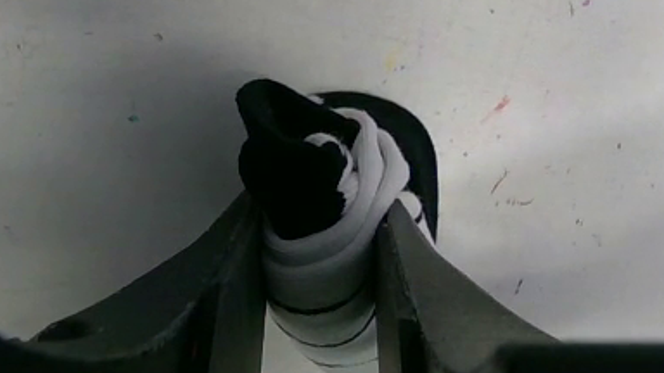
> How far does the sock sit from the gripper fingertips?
0.023 m, roughly.
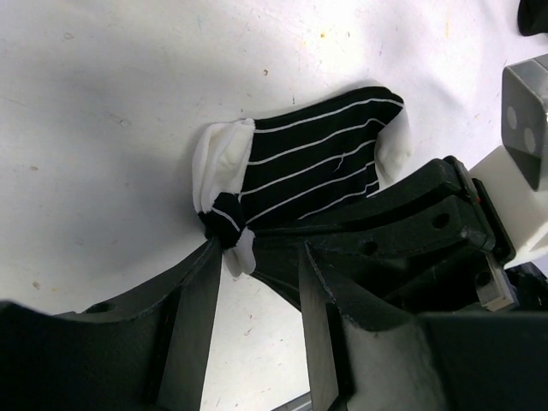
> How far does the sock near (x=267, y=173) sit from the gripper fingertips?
0.055 m, roughly.
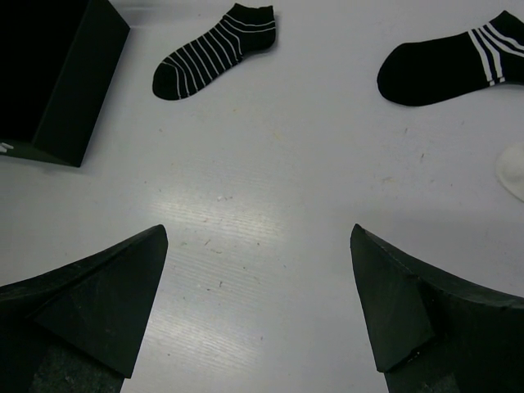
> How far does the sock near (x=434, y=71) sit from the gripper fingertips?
0.348 m, roughly.
